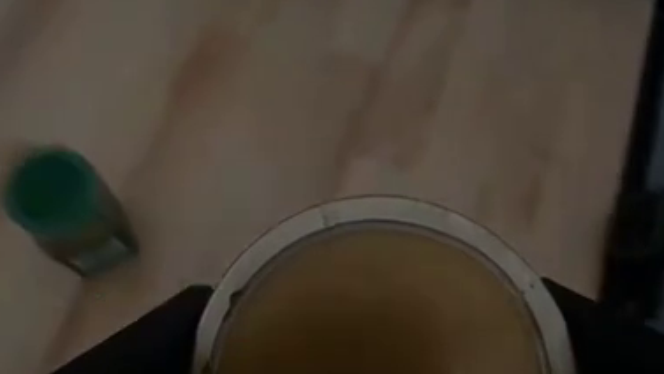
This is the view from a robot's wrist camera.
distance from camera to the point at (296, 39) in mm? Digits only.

443

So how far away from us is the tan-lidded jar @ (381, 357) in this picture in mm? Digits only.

88

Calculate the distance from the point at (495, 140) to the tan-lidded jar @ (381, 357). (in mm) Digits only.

375

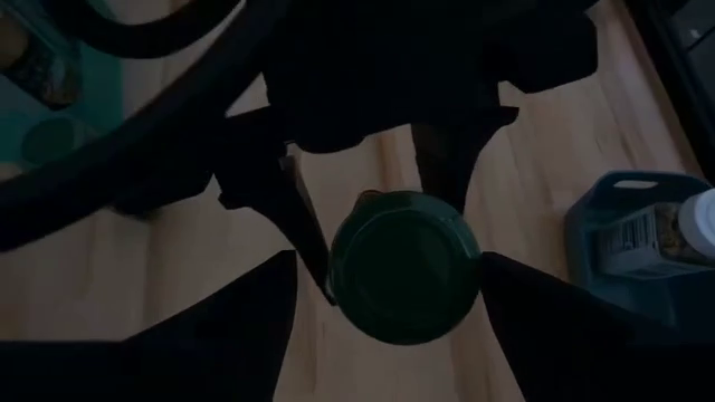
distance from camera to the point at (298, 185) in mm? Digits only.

155

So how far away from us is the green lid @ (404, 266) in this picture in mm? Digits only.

105

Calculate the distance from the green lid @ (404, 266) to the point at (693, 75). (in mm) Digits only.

450

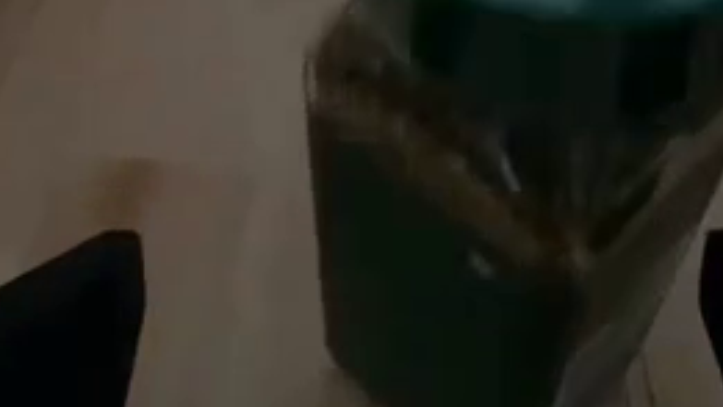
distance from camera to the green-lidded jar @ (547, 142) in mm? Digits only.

83

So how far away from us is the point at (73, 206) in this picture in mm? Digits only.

196

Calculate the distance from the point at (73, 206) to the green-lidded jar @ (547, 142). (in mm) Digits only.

139

